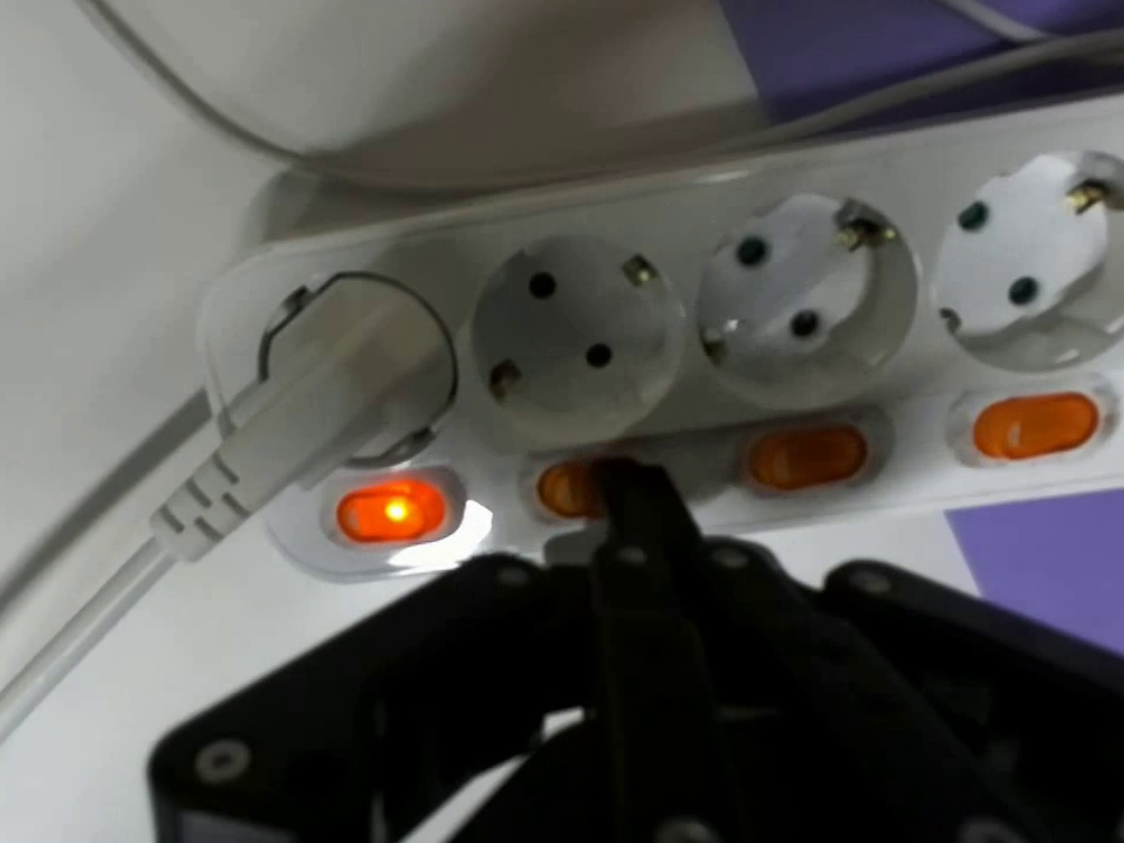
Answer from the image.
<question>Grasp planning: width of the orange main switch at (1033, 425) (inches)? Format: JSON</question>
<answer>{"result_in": 0.5}</answer>
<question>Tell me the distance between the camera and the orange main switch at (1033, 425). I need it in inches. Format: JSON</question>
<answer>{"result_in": 6.4}</answer>
